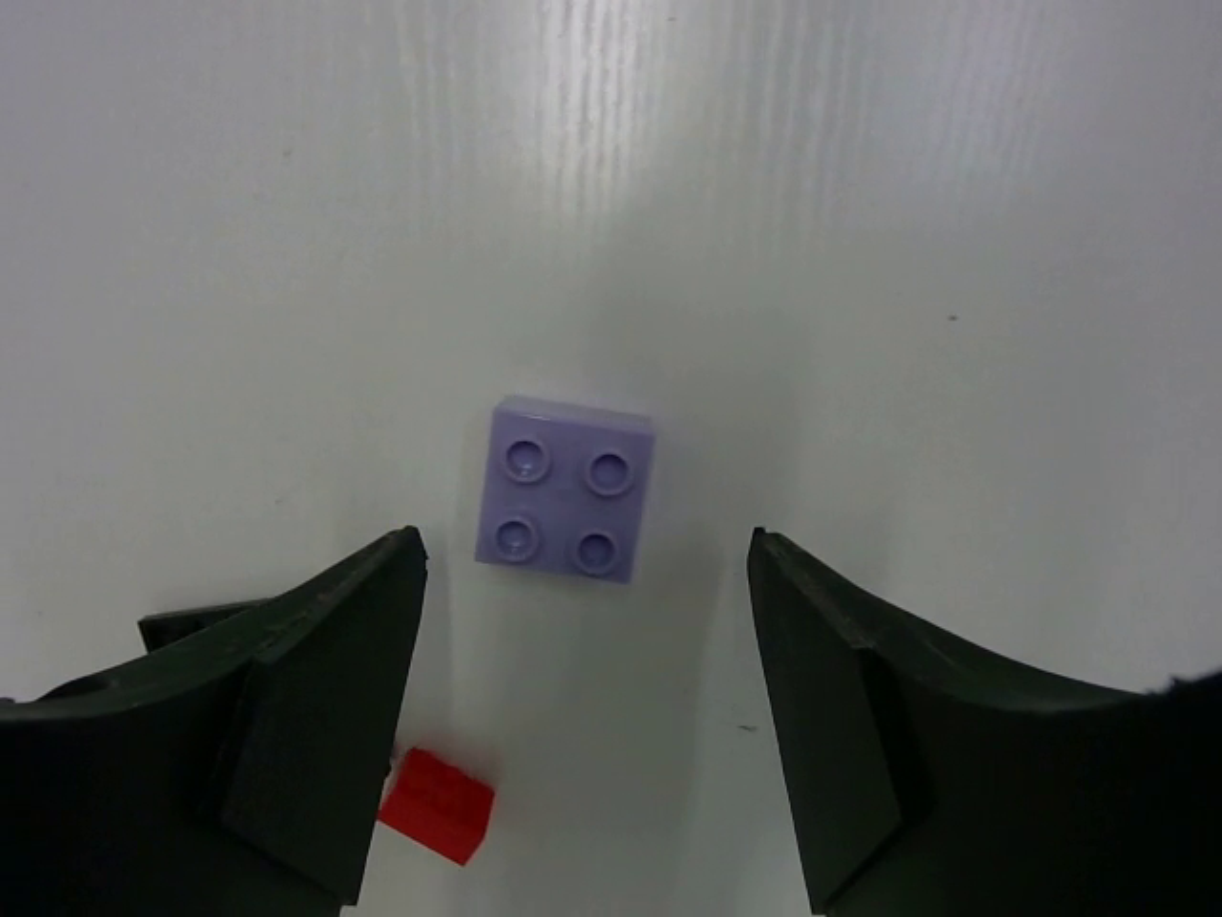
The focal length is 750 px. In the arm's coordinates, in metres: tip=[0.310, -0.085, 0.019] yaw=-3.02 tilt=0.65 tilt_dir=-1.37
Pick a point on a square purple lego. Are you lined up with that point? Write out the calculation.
Square purple lego: at (566, 476)
Where the gripper would land if lowered vertically: (584, 552)
Gap right in the picture: about -0.003 m
Gap up in the picture: about 0.016 m
Picture right, in the arm's axes = (cos(yaw), sin(yaw)) = (cos(-3.02), sin(-3.02)) = (-0.993, -0.121)
Picture up, in the arm's axes = (-sin(yaw), cos(yaw)) = (0.121, -0.993)
Move = gap right * picture right + gap up * picture up = -0.003 * (-0.993, -0.121) + 0.016 * (0.121, -0.993) = (0.005, -0.016) m
Target = tip + move = (0.310, -0.085) + (0.005, -0.016) = (0.315, -0.101) m
Length of the move = sqrt(0.005^2 + (-0.016)^2) = 0.017 m
Lined up (within 0.02 m)? 0.017 < 0.02, so yes
